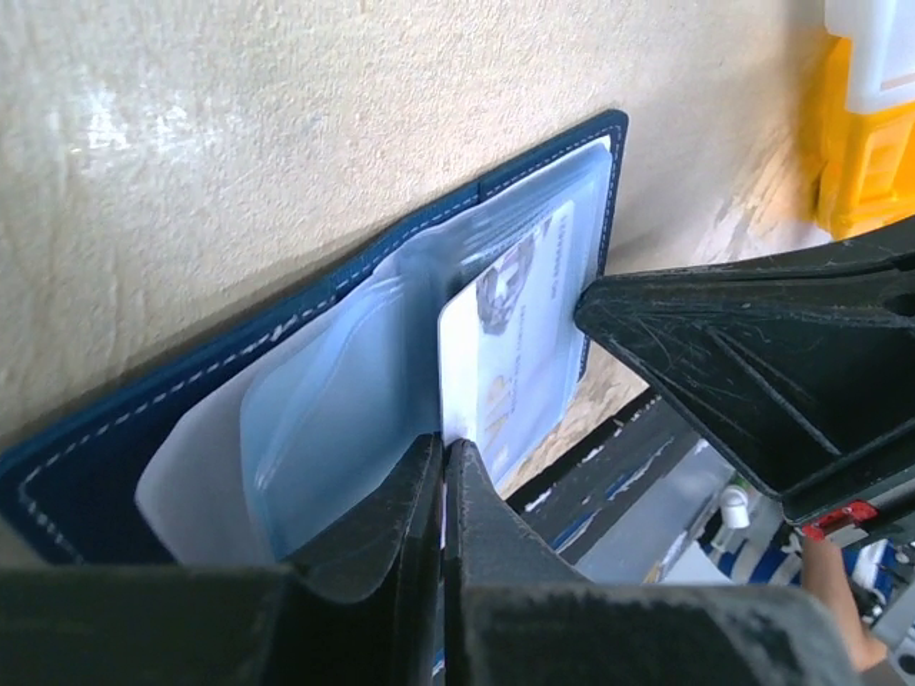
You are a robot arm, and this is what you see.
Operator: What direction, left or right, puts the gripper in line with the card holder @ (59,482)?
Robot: Going by the photo, left.
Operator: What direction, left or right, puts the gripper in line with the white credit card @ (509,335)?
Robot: Going by the photo, right.
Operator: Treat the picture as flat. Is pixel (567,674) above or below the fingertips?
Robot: In the picture, pixel (567,674) is below the fingertips.
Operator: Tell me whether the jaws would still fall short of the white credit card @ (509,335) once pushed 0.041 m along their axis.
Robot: no
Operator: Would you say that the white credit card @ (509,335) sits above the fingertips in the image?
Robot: Yes.
